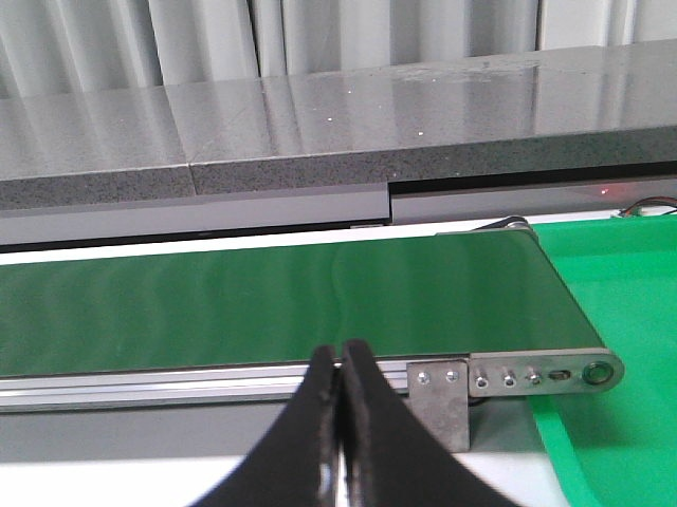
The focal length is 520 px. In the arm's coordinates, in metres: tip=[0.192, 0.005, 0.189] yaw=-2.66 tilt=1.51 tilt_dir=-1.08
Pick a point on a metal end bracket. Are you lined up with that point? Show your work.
Metal end bracket: at (512, 376)
Going straight down, the gripper lands: below the picture
Offset right in the picture ≈ 0.084 m
Offset up in the picture ≈ 0.140 m
Picture right, in the arm's axes = (cos(yaw), sin(yaw)) = (cos(-2.66), sin(-2.66)) = (-0.886, -0.463)
Picture up, in the arm's axes = (-sin(yaw), cos(yaw)) = (0.463, -0.886)
Move = offset right × picture right + offset up × picture up = 0.084 × (-0.886, -0.463) + 0.140 × (0.463, -0.886) = (-0.010, -0.163) m
New position = tip + move = (0.192, 0.005) + (-0.010, -0.163) = (0.182, -0.158) m
Distance to move = √((-0.010)² + (-0.163)²) = 0.163 m
Lined up (within 0.02 m)? 0.163 ≥ 0.02, so no
